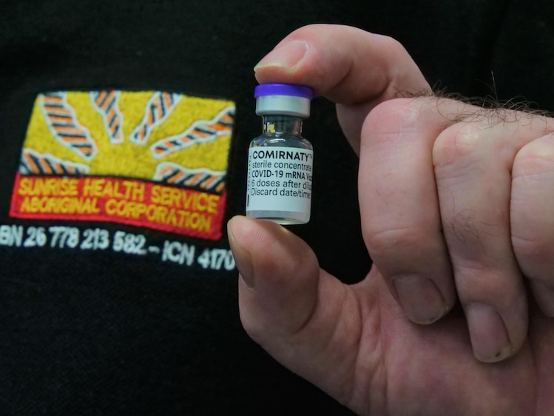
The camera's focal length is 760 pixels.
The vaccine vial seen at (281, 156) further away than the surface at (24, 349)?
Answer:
Nope.
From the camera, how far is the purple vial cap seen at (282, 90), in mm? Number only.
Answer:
200
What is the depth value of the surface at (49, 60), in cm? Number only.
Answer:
27.7
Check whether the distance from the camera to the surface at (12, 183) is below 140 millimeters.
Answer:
Nope.
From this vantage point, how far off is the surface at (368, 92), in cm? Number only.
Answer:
22.6
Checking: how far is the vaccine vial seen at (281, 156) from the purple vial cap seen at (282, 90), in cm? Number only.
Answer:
1.8
